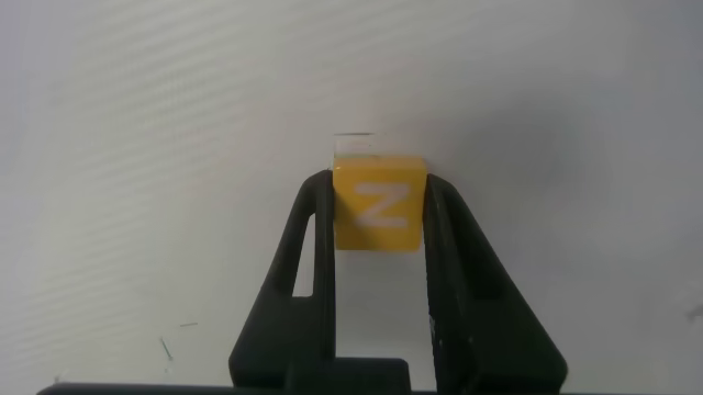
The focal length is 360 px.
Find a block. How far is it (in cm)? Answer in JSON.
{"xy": [379, 182], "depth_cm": 11.5}
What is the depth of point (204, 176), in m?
0.132
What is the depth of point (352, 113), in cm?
12.3
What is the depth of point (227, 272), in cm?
14.8
